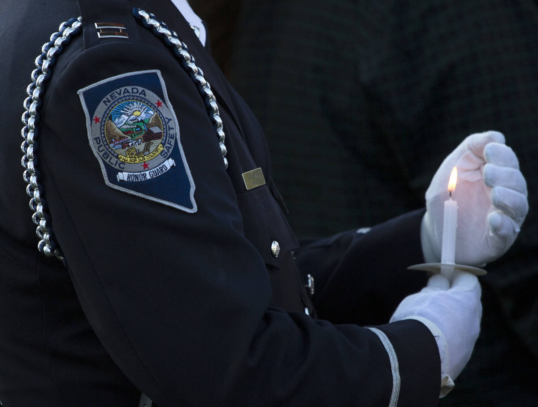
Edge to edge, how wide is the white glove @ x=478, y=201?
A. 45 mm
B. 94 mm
B. 94 mm

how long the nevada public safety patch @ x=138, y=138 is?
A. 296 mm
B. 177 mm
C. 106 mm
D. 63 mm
C. 106 mm

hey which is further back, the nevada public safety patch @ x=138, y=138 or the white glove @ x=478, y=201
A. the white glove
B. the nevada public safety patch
A. the white glove

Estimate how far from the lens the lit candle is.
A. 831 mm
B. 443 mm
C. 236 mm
A. 831 mm

